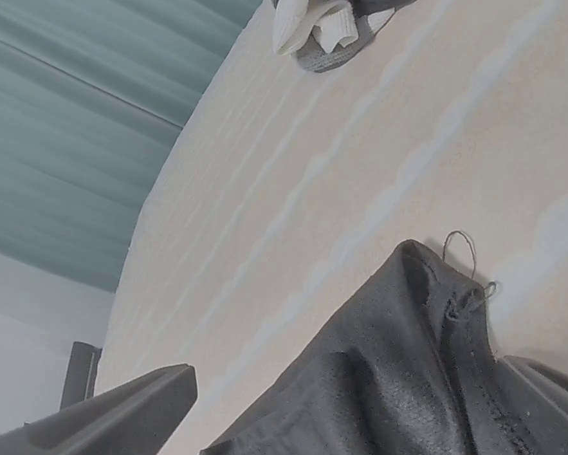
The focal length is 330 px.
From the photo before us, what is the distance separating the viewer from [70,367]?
2022 millimetres

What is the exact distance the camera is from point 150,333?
21.42 inches

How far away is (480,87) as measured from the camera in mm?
129

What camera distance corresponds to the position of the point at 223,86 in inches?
32.99

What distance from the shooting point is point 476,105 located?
0.424 feet

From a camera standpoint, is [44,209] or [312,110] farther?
[44,209]

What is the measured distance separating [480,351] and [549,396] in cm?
3.4

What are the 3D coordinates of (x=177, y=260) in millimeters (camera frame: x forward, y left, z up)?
(528, 170, -54)

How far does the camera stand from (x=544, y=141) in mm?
96

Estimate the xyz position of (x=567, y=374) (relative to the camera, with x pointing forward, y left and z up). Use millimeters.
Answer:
(71, -79, -45)

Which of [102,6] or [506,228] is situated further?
[102,6]

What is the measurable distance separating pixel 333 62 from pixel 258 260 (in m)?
0.18

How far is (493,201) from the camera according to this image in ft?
0.36

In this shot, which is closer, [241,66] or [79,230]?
[241,66]

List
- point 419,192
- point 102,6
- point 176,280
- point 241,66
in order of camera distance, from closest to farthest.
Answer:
point 419,192 < point 176,280 < point 241,66 < point 102,6

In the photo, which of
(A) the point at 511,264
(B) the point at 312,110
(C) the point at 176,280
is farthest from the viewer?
(C) the point at 176,280

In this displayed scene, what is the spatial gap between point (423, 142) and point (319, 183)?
0.09 m

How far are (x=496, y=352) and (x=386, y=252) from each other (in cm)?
6.9

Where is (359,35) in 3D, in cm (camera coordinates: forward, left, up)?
(23.5, -5.7, 15.3)

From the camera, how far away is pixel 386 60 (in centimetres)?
20.6

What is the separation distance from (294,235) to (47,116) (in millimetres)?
1869

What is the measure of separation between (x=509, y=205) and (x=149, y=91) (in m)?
1.71

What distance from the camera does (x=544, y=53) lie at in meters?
0.10
